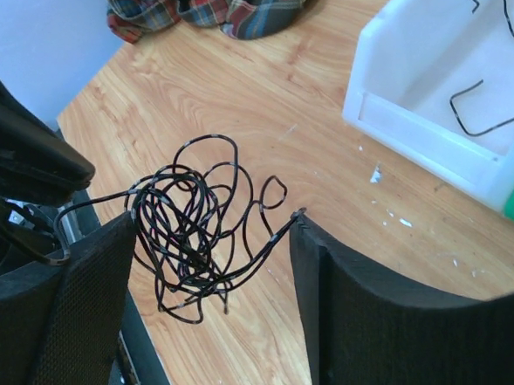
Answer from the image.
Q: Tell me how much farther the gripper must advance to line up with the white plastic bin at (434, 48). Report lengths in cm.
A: approximately 17.3 cm
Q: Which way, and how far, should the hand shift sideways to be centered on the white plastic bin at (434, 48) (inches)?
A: 6.3 in right
